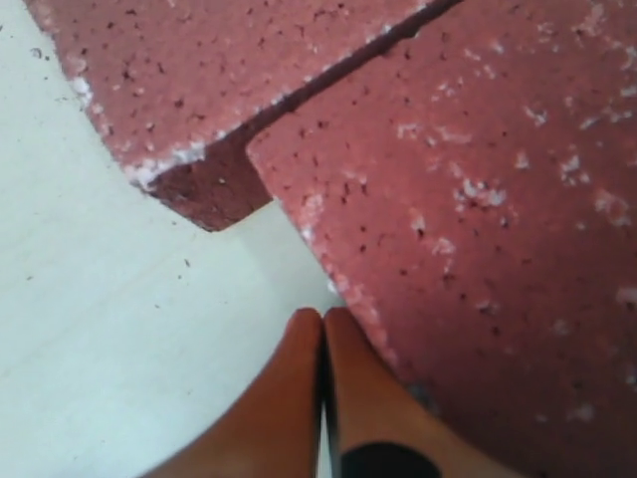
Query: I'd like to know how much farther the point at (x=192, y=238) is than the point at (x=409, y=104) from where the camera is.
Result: 4.8 centimeters
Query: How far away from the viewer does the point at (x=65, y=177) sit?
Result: 16.2 centimeters
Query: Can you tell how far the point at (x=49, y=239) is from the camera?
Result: 15.6 centimeters
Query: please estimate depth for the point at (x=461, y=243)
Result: 9.5 centimeters
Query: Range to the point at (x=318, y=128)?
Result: 10.5 centimeters
